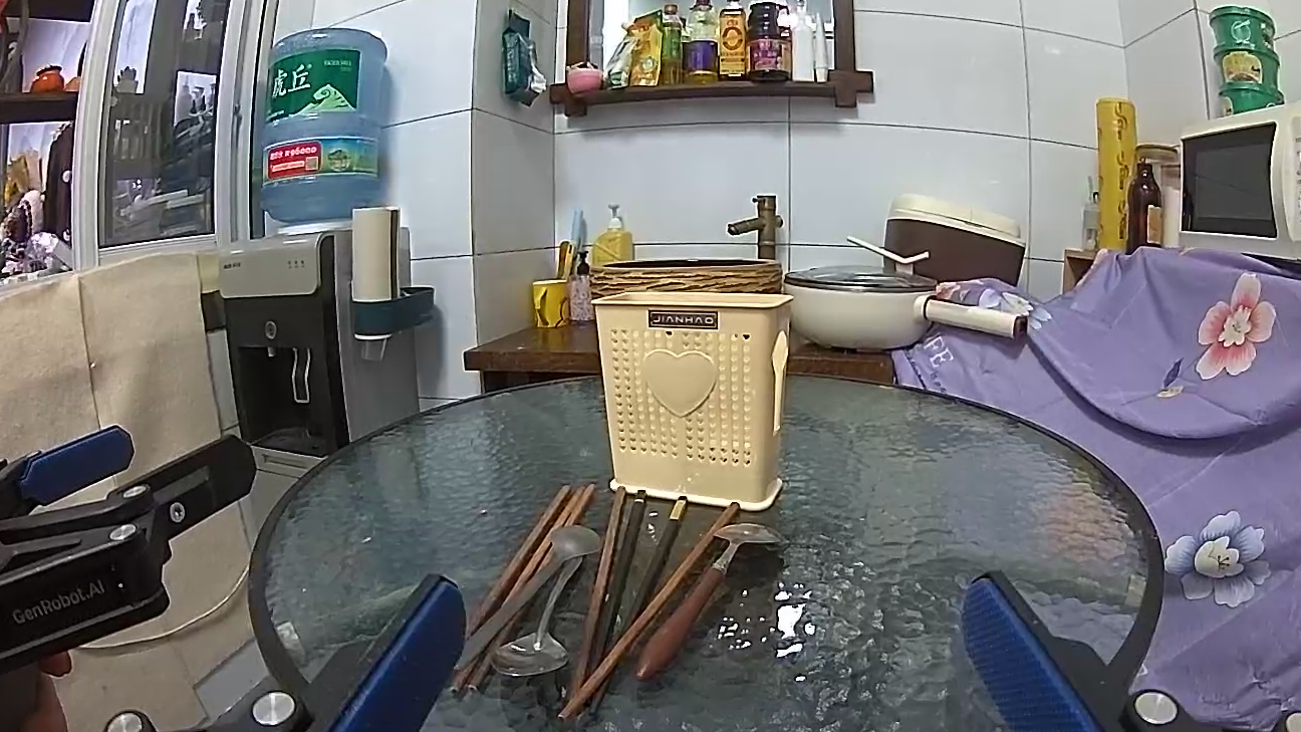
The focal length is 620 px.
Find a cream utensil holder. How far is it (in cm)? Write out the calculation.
Position in the image: (697, 368)
Opposite edges: (688, 497), (692, 293)
Apparent size = sqrt((692 - 688)^2 + (497 - 293)^2) = 204 px
Physical size ≈ 15.8 cm
Depth = focal length * physical size / apparent size = 620 * 15.8 / 204 = 48.0 cm
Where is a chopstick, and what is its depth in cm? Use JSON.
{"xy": [640, 626], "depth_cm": 31.2}
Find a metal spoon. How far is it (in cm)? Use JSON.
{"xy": [535, 653], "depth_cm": 29.2}
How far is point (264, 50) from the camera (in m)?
0.955
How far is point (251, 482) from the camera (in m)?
0.148
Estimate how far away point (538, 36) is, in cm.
129.2
